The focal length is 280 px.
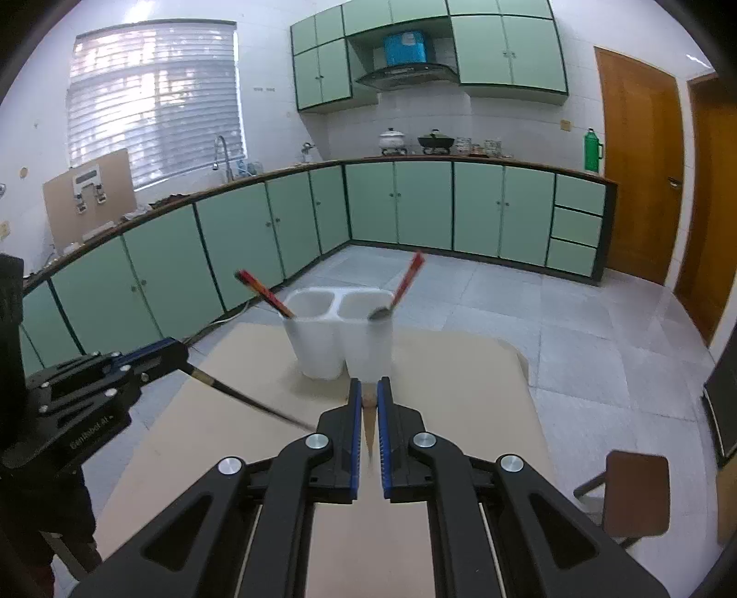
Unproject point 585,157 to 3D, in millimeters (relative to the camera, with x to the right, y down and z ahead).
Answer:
(1535, -1108, 1340)

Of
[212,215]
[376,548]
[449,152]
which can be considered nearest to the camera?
[376,548]

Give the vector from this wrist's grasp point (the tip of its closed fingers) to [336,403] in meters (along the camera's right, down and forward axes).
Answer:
(-0.048, 0.093, 0.260)

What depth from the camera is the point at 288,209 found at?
5.870 feet

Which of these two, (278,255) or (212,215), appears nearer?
(212,215)

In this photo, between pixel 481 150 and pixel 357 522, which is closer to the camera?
pixel 357 522

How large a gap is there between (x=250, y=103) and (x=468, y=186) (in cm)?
192.0

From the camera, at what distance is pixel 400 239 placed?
231.1 centimetres

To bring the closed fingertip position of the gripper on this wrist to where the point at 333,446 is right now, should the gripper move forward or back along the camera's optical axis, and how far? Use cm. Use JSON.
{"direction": "back", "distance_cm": 5.1}

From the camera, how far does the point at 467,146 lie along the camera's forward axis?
173.3 centimetres

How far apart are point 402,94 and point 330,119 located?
0.87 meters

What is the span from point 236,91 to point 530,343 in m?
2.72

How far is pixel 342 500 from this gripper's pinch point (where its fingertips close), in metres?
0.07

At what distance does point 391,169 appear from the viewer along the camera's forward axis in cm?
200.9

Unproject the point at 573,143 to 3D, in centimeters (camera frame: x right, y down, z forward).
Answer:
(167.2, -139.2, 154.4)

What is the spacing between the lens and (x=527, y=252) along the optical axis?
179.4cm

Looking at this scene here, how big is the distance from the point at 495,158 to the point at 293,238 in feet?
5.04

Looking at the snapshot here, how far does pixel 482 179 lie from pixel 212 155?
198.7cm

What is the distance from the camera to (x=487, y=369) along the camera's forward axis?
0.41 metres

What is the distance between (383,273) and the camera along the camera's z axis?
6.517 ft

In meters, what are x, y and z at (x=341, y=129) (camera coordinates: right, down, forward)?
(-0.298, -1.944, 2.543)

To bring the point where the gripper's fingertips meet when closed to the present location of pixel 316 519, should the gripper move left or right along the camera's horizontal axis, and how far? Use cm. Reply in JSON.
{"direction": "left", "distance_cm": 5.8}

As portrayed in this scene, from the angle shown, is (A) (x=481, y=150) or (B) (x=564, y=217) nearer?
(B) (x=564, y=217)

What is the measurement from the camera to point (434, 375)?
419 mm

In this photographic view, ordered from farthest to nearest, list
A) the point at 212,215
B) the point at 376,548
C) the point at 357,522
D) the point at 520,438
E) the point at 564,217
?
the point at 564,217 → the point at 212,215 → the point at 520,438 → the point at 357,522 → the point at 376,548

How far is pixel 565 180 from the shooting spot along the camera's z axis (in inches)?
54.02

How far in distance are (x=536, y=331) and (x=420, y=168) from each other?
141.0 centimetres
